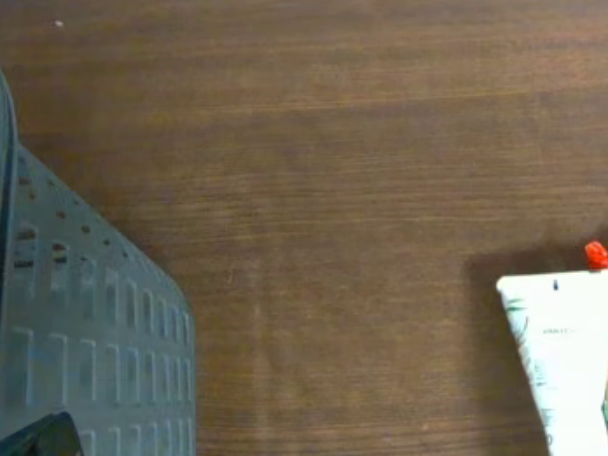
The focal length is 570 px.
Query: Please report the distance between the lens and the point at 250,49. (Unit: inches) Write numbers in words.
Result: twenty inches
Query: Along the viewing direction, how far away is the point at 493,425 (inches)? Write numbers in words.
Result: fifteen inches
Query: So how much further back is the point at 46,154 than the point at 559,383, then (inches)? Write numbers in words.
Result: seven inches
